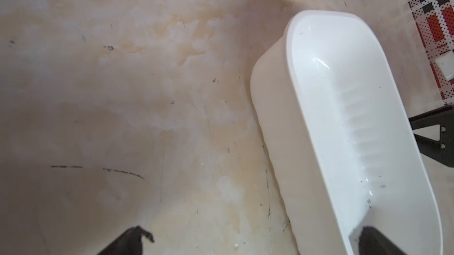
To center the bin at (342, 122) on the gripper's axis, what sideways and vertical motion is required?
Aligning the claw with the bin at (342, 122) in gripper coordinates takes 120 mm to the right and 52 mm down.

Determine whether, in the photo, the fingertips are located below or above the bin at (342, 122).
The fingertips appear below the bin at (342, 122) in the photo.

